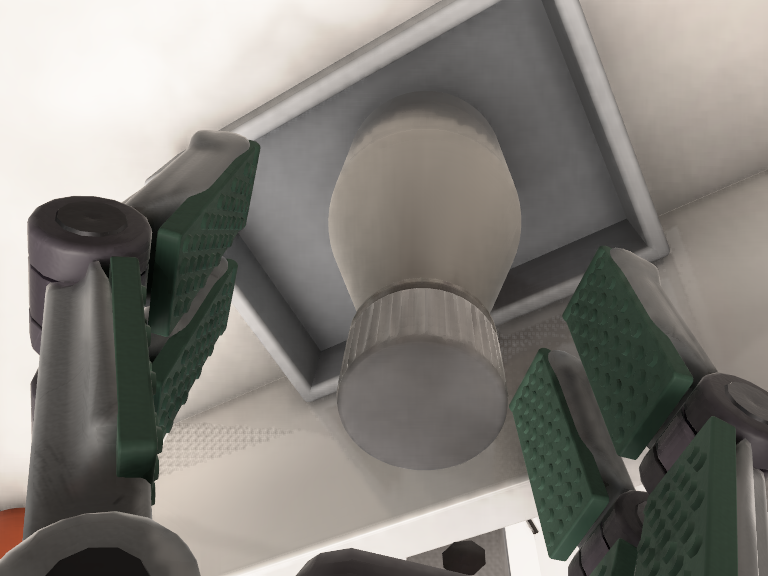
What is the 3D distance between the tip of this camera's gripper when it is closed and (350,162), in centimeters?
4.7

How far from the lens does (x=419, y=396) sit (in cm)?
9.8

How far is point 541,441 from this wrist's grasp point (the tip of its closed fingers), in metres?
0.043

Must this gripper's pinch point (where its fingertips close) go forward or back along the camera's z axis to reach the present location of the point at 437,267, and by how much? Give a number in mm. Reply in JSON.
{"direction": "back", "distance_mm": 18}

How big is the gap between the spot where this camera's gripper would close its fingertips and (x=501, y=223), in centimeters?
3.2

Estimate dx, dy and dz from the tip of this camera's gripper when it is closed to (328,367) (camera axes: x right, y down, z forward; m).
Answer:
(-0.025, 0.024, 0.102)

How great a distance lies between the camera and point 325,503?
18.2 centimetres

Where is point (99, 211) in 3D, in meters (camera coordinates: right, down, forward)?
(-0.041, -0.011, 0.088)

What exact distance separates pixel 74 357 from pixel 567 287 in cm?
16.5

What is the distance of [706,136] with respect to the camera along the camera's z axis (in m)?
0.207

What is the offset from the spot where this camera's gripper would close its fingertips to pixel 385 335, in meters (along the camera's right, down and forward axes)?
(-0.003, 0.001, -0.040)

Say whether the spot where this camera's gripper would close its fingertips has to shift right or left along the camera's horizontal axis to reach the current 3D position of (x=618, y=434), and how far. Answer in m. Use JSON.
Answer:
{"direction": "right", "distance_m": 0.038}

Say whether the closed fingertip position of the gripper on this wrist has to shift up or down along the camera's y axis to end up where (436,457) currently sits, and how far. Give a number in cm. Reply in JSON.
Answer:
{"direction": "down", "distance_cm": 2.2}

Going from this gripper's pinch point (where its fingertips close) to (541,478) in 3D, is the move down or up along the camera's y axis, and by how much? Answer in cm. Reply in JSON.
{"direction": "down", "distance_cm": 3.5}

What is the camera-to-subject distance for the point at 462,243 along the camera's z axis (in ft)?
0.410

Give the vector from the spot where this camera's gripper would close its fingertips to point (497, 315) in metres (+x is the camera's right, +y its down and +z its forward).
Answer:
(0.036, 0.003, 0.075)

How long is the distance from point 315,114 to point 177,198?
0.116 m

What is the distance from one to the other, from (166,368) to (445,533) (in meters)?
0.092

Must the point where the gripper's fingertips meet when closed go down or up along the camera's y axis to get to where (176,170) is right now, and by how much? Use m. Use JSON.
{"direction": "up", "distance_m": 0.027}

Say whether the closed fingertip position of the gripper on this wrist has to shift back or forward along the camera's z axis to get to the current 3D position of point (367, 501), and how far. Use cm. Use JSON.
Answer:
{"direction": "forward", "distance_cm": 3.8}
